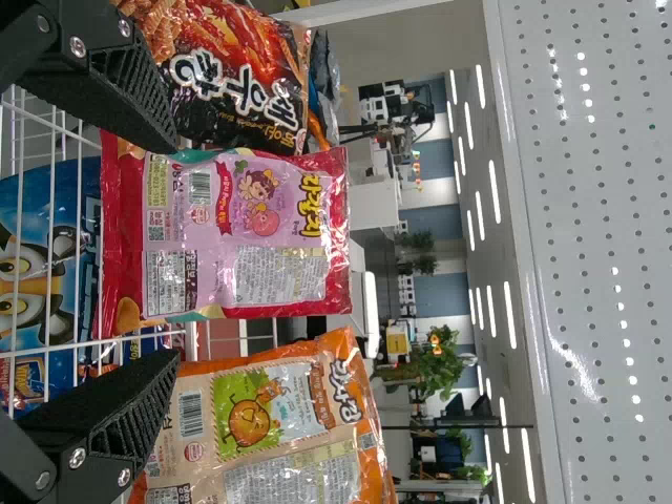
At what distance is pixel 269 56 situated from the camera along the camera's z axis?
0.411 metres

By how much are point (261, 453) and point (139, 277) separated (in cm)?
17.6

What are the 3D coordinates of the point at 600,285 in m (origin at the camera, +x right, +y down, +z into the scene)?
(0.234, 0.032, 0.370)

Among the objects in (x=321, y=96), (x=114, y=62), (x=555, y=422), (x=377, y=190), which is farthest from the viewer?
(x=377, y=190)

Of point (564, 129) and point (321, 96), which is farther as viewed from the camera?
point (321, 96)

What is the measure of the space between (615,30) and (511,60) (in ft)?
0.315

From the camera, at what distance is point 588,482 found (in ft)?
1.156

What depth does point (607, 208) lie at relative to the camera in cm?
37.6

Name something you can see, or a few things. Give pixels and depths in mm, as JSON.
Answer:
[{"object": "pink bag", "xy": [226, 236], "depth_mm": 361}]

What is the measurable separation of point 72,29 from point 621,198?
42.3 centimetres

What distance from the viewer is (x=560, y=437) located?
1.185 feet

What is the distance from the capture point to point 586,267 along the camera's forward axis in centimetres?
37.4

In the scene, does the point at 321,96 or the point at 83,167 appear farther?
the point at 321,96

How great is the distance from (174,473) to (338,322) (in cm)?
299.2

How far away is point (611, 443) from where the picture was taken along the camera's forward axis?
0.353 meters

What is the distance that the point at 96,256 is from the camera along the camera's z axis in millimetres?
409

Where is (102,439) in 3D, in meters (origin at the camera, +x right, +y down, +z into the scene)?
(-0.057, 0.046, 0.098)

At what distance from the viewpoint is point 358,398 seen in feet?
1.256
